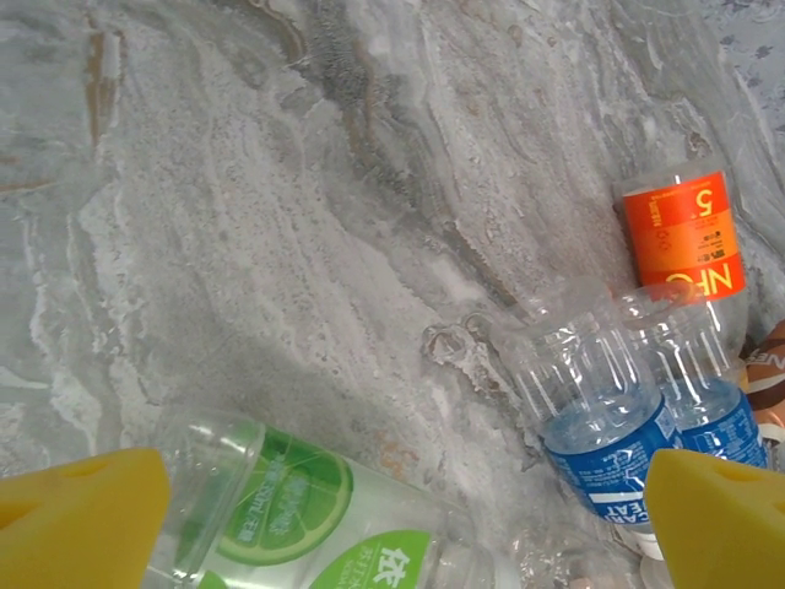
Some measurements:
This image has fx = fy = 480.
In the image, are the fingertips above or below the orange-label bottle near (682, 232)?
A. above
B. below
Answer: B
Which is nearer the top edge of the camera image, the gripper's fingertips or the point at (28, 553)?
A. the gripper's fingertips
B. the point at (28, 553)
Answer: A
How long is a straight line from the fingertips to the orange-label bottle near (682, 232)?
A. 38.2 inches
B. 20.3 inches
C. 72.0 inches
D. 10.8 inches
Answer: D
